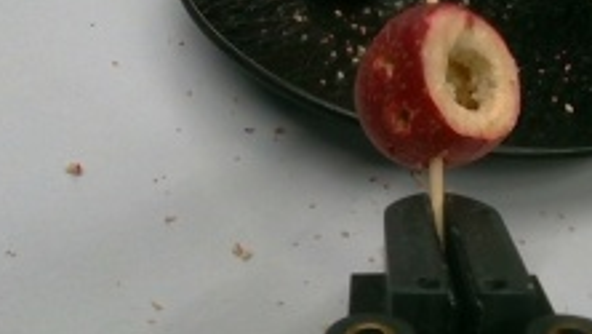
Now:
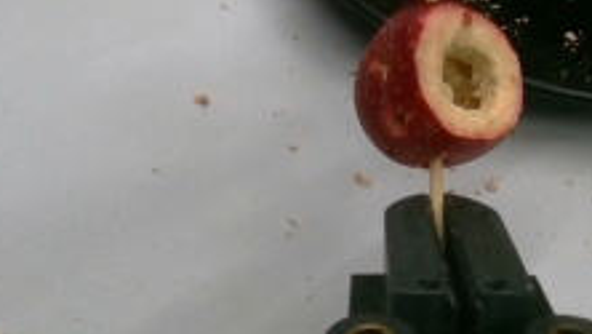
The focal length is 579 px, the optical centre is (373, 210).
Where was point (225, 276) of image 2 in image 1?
out of view
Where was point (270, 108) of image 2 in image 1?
[151, 174]
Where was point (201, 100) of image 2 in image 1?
[75, 170]
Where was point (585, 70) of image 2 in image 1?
hidden
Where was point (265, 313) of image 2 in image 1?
out of view
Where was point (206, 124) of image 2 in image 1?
[77, 197]
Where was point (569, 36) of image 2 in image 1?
hidden
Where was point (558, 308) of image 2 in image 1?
out of view
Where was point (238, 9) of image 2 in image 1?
[131, 65]
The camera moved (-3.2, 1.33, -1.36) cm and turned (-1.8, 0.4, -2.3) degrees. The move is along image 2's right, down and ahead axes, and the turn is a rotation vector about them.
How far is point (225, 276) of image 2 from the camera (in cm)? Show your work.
Same point in image 1: out of view, so can't triangulate
Depth by eye ≈ 13.9 cm
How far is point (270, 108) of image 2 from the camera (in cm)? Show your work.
Same point in image 1: (151, 174)
Lens distortion: small
With the camera's turn undone = (151, 174) rotated by (1.8, -0.4, 2.3) degrees = (148, 147)
Disparity in x = 148 − 270 = -122 px
Pixels from centre = 148 − 373 = -225 px
Depth = (focal length × move right − pixels from centre × move ahead) / disparity = (579 × (-3.2) − (-225) × (-1.36)) / (-122) = (-1852.8 − 306) / (-122) = -2158.8 / (-122) = 17.7 cm
